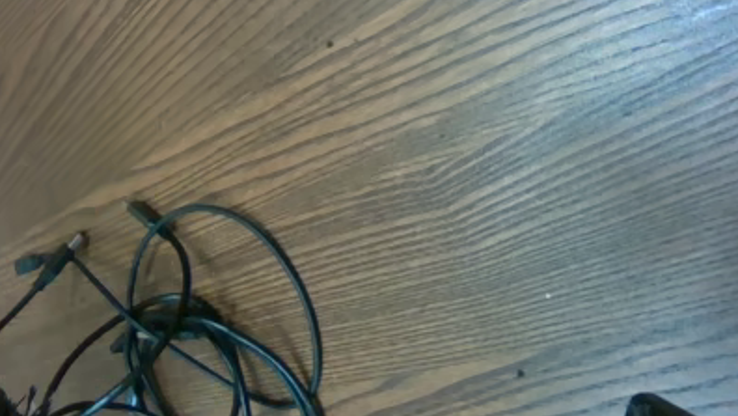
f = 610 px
the depth at pixel (19, 336)?
Answer: About 0.494 m
I want the one farther from the camera, pixel (567, 148) or pixel (284, 308).
Answer: Pixel (284, 308)
Compute the depth of pixel (401, 390) in camera coordinates.
Answer: About 0.307 m
If I'm looking through this camera, how far away is pixel (144, 112)?
Answer: About 0.367 m
